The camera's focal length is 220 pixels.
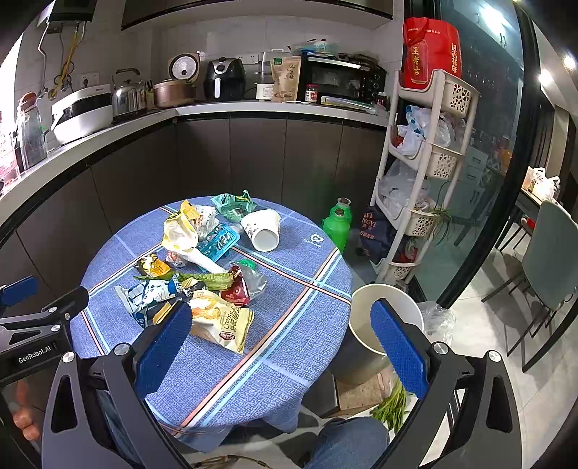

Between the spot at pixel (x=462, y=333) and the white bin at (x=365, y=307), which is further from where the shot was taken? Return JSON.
{"estimate": "spot at pixel (x=462, y=333)"}

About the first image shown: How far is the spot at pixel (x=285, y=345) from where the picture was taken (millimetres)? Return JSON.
{"estimate_mm": 291}

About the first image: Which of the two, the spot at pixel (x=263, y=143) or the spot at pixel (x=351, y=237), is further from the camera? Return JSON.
{"estimate": "spot at pixel (x=351, y=237)"}

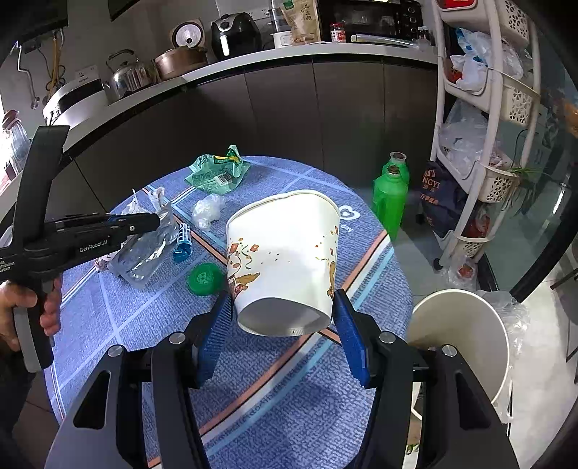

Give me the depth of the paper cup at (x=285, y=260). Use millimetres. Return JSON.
{"estimate_mm": 116}

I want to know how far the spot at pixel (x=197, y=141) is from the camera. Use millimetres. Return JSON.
{"estimate_mm": 1025}

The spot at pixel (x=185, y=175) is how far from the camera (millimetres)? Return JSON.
{"estimate_mm": 414}

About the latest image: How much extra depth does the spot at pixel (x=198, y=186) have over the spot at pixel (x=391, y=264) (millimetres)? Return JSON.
{"estimate_mm": 126}

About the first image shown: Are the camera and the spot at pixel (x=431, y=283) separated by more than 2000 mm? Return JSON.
{"estimate": false}

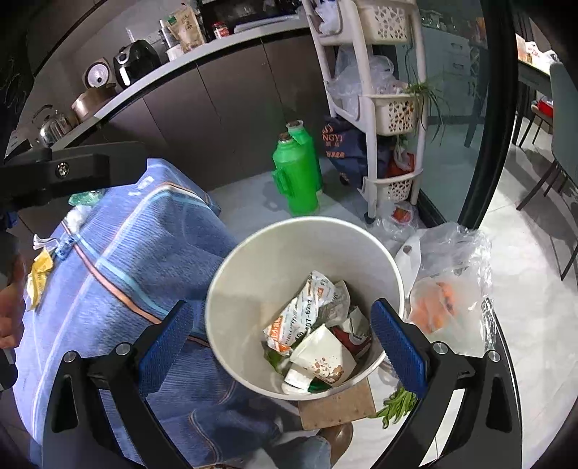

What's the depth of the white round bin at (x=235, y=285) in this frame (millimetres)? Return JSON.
{"estimate_mm": 266}

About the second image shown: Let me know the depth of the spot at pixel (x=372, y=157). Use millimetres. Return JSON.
{"estimate_mm": 1004}

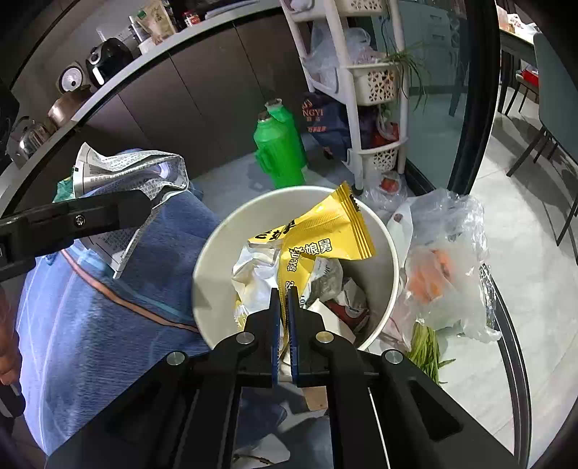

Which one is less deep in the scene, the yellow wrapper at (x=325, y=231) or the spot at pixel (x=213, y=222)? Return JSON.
{"estimate": "yellow wrapper at (x=325, y=231)"}

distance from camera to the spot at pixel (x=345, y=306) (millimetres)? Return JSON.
{"estimate_mm": 302}

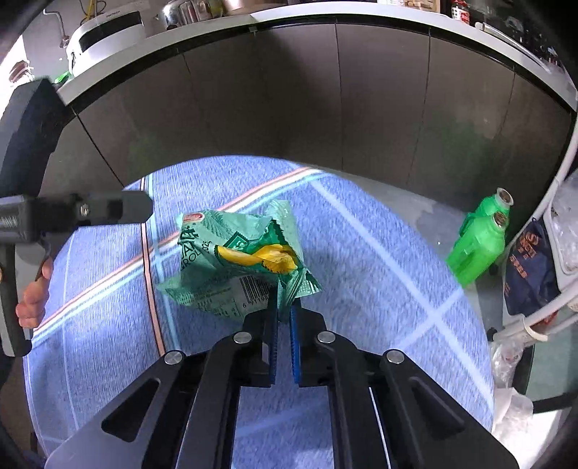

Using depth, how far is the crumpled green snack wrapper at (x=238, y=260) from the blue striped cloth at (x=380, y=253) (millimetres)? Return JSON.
{"estimate_mm": 97}

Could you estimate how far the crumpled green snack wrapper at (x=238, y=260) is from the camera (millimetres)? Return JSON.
{"estimate_mm": 106}

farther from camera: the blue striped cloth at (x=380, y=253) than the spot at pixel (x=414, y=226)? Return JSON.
{"estimate": false}

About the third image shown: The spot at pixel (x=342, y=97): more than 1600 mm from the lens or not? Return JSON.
{"estimate": false}

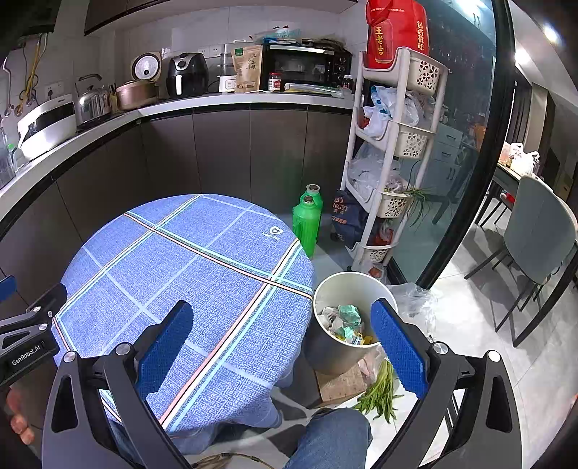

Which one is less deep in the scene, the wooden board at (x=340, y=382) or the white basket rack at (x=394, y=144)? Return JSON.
{"estimate": "wooden board"}

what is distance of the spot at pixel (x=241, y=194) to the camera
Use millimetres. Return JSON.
{"estimate_mm": 1328}

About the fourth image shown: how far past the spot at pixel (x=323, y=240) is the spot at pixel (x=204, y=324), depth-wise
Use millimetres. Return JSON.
{"estimate_mm": 67}

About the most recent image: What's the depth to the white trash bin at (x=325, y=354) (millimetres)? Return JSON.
{"estimate_mm": 448}

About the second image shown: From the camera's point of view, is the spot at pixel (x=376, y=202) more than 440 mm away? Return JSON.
{"estimate": true}

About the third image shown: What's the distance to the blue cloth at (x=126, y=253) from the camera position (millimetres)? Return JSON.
{"estimate_mm": 159}

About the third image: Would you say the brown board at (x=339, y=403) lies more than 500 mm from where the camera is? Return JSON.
{"estimate": false}

